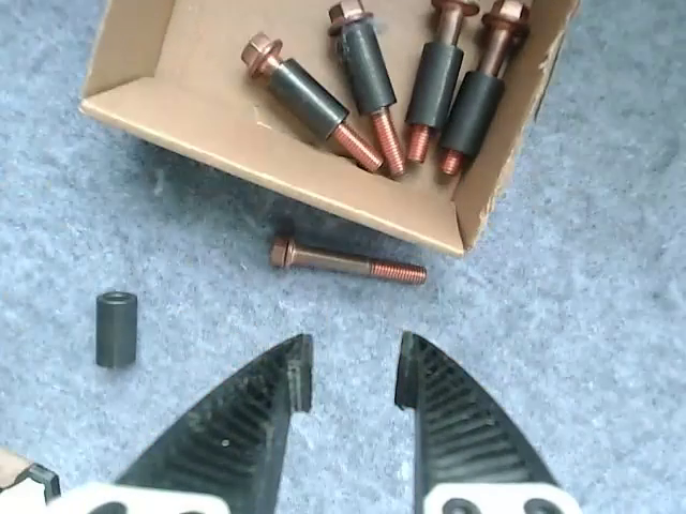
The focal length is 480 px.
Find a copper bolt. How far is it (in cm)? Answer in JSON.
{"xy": [286, 254], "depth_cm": 21.9}
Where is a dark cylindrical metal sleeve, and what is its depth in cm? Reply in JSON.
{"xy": [294, 86], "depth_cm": 20.3}
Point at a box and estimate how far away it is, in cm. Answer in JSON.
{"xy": [167, 80], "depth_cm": 21.6}
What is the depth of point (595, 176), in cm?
22.9
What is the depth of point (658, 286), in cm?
23.9
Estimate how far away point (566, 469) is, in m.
0.259
